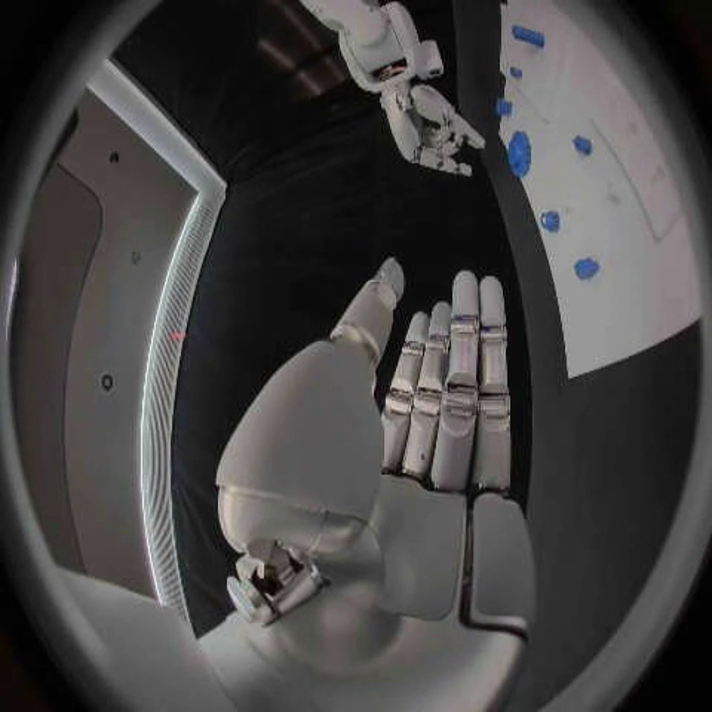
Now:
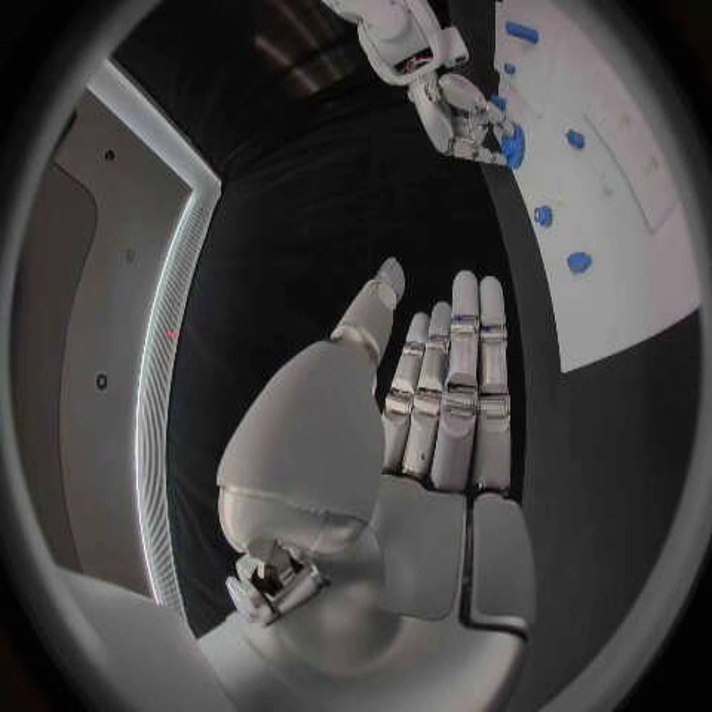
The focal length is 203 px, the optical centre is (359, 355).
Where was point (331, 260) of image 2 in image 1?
[336, 262]
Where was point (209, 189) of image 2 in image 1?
[215, 191]
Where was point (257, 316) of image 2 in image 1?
[262, 318]
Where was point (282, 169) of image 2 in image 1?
[287, 171]
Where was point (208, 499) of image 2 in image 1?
[211, 498]
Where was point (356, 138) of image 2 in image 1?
[361, 140]
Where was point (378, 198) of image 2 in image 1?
[384, 200]
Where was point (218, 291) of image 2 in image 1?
[223, 292]
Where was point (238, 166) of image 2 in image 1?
[242, 169]
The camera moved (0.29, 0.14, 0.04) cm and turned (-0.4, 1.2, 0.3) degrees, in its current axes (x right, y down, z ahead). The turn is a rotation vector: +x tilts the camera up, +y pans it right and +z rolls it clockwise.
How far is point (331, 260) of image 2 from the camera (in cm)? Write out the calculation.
In image 1: (336, 262)
Lens distortion: too large to triangulate
Estimated depth ≈ 77.9 cm
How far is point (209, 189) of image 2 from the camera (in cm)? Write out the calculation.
In image 1: (215, 191)
Lens distortion: too large to triangulate
Estimated depth ≈ 132.1 cm
